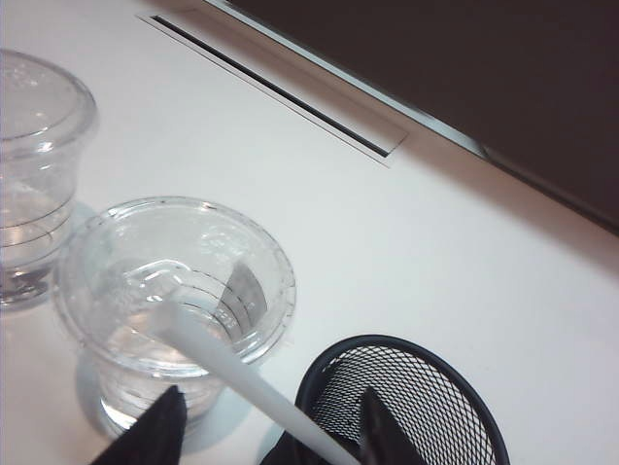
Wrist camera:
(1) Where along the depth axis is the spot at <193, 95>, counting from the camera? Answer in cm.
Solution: 49.2 centimeters from the camera.
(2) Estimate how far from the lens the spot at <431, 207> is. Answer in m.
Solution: 0.479 meters from the camera.
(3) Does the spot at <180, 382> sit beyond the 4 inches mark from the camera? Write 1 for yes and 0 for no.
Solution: 1
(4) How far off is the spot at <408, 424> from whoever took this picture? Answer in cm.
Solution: Looks like 20.1 centimeters.
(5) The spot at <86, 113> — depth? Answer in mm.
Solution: 212 millimeters, roughly.
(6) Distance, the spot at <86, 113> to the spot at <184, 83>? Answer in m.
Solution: Just about 0.315 meters.
